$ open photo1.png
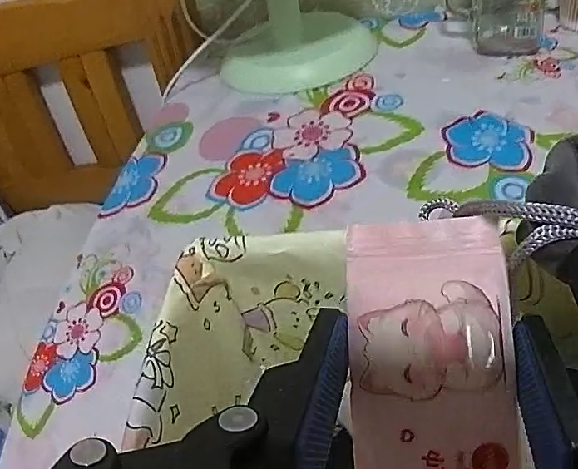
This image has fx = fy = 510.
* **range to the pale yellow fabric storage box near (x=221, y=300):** 22 cm.
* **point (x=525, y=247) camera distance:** 11 cm.
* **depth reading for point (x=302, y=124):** 45 cm.
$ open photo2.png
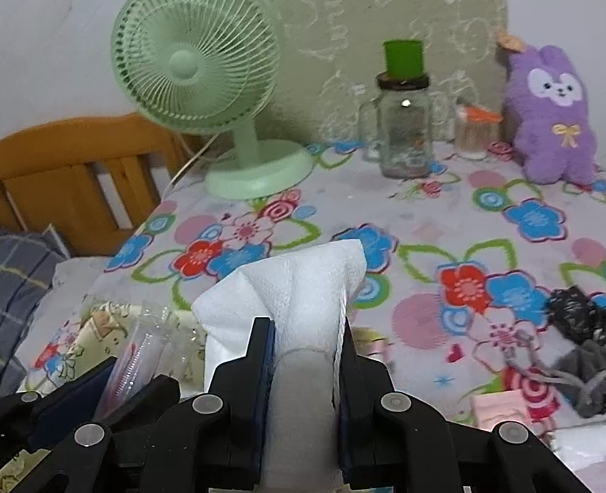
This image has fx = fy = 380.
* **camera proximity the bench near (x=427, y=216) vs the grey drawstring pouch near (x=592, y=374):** The grey drawstring pouch.
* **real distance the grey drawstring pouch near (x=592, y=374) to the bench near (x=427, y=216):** 28 cm.
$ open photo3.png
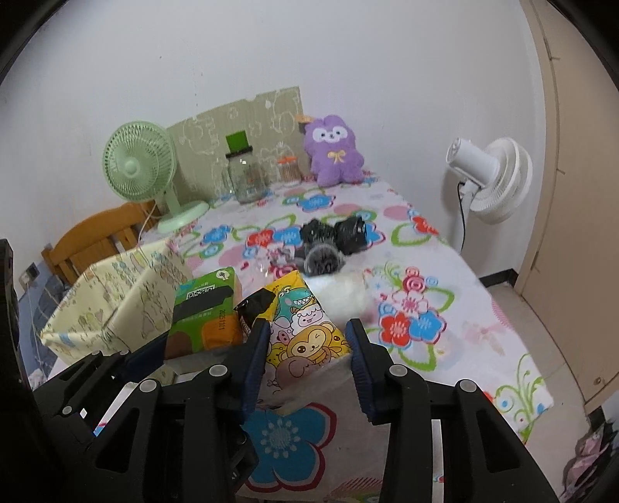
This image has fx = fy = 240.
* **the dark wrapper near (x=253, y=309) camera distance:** 14 cm.
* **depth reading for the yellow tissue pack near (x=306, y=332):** 11 cm.
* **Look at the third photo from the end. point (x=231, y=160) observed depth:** 43 cm.
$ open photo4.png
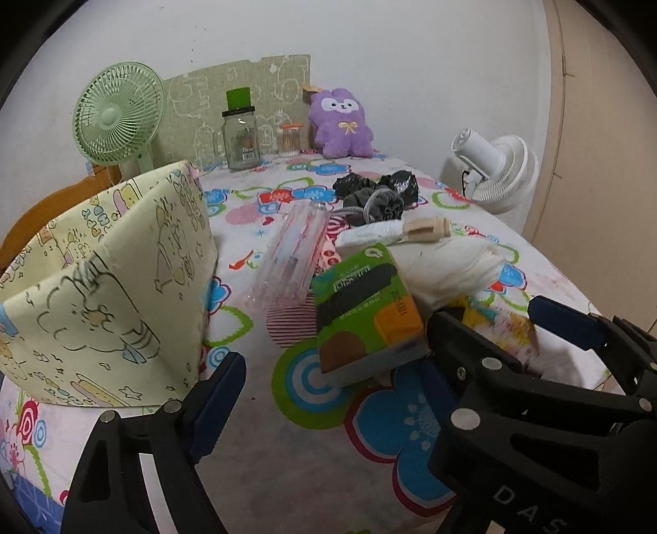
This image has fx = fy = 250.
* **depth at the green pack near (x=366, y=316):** 12 cm.
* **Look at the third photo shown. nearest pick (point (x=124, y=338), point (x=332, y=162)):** Point (x=124, y=338).
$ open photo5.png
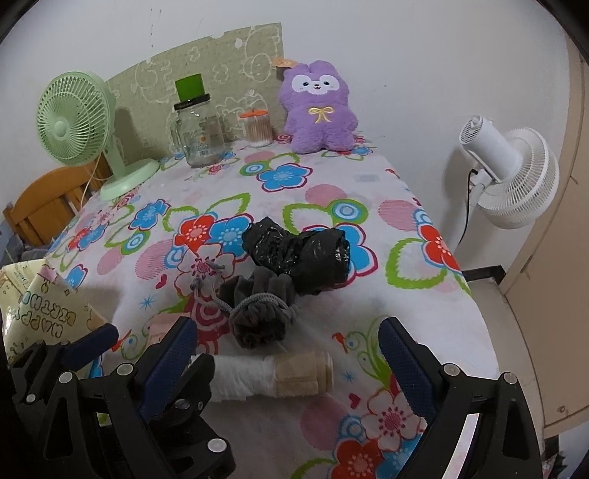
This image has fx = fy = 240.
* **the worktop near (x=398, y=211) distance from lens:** 26 cm.
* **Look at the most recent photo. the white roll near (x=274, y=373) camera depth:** 13 cm.
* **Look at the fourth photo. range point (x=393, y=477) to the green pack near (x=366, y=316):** 8 cm.
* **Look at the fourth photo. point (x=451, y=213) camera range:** 29 cm.
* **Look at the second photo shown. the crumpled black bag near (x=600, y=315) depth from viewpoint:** 25 cm.
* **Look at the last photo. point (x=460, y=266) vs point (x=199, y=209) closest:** Point (x=199, y=209).
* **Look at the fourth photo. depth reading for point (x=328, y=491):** 9 cm.
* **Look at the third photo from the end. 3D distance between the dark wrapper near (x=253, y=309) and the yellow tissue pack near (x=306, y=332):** 4 cm.
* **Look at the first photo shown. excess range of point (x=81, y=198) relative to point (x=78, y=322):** 48 cm.
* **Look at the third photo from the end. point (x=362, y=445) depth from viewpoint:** 13 cm.
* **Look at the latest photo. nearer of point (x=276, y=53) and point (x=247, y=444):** Point (x=247, y=444).
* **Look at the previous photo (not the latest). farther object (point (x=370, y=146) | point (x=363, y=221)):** Point (x=370, y=146).
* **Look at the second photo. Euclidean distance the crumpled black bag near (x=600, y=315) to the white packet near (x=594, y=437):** 11 cm.
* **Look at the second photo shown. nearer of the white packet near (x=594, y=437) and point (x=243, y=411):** Point (x=243, y=411).
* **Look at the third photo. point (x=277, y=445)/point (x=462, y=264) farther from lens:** Point (x=462, y=264).
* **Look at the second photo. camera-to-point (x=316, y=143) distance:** 66 cm.
